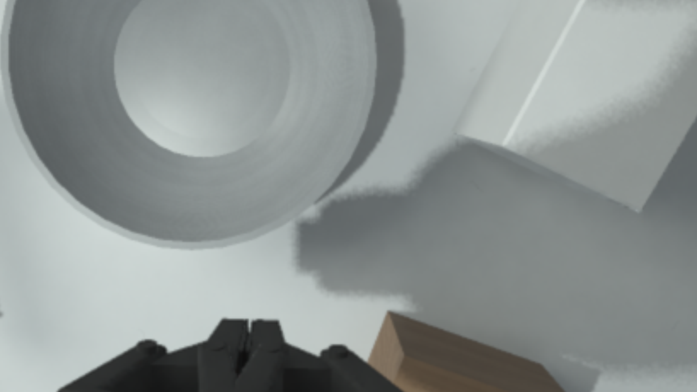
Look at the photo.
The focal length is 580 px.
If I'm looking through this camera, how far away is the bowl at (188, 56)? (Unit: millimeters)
229 millimeters.
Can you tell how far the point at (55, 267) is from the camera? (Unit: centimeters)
24.5 centimeters.
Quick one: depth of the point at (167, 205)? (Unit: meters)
0.223 meters.
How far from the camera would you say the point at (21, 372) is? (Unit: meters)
0.253 meters.
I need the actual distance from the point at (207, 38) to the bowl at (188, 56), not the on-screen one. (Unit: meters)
0.011 meters.
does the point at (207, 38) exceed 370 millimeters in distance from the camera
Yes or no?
No.
